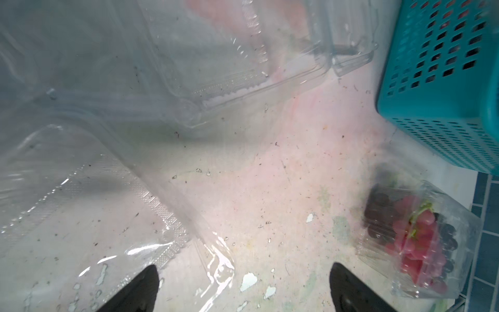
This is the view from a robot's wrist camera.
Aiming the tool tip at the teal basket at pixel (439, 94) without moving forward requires 8 inches to the right and 3 inches up.
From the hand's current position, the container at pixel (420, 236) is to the right.
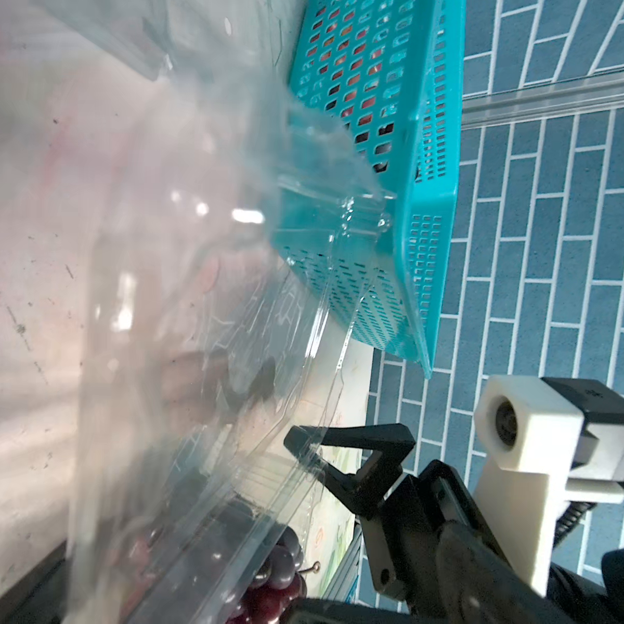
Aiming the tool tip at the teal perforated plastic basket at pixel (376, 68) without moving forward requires 2 inches to the right and 5 inches up.
